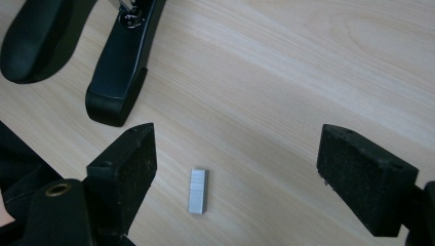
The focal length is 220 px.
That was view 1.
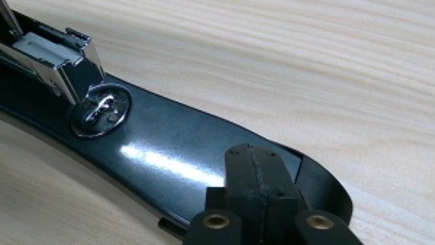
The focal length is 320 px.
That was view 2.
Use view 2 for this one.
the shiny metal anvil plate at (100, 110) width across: 0.7 inches
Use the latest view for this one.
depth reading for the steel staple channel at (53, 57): 4.5 inches
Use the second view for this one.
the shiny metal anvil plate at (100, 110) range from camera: 5.0 inches
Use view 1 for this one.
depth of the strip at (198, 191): 7.0 inches
